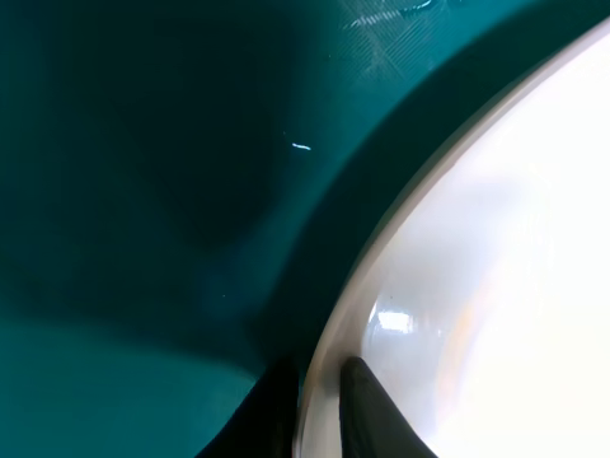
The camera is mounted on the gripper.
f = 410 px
[INFO] sensor-to-spot at <393, 64> distance: 7 cm
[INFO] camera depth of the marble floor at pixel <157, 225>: not in view
[INFO] the plate at pixel <545, 255> observed depth: 9 cm
[INFO] the spot at <421, 270> observed depth: 8 cm
